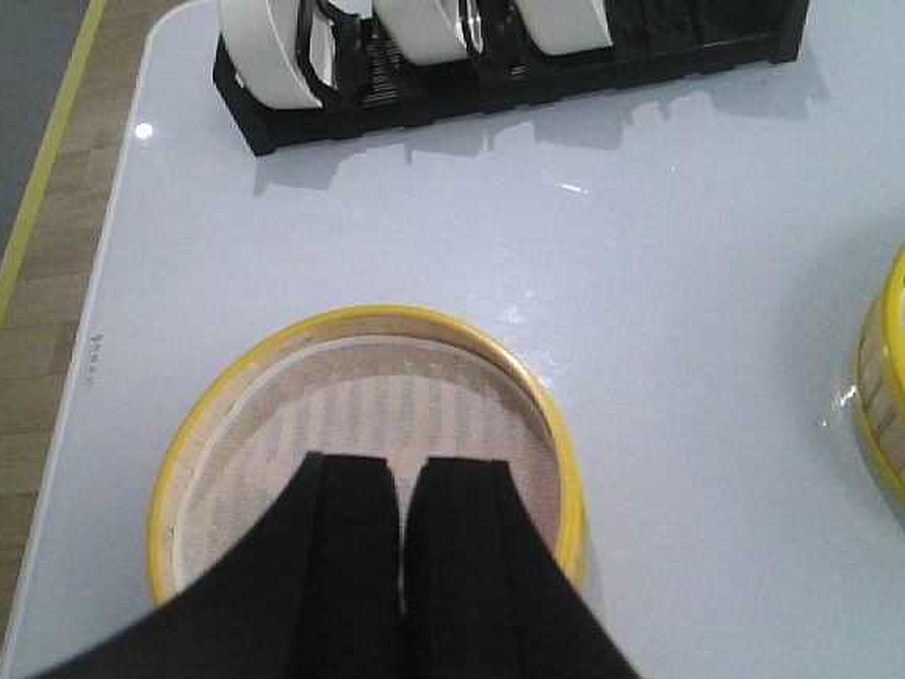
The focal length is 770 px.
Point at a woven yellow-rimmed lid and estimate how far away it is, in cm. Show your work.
Location: (401, 384)
Edge pixels: (165, 458), (569, 438)
Span in pixels = √((569 - 165)² + (458 - 438)²) = 404 px
Physical span ≈ 21.6 cm
Depth = focal length · physical span / span in pixels = 770 · 21.6 / 404 = 41.2 cm
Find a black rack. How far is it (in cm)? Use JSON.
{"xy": [666, 39], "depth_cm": 54.0}
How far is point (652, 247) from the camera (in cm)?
48.7
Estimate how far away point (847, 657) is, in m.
0.350
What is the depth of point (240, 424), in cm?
45.7
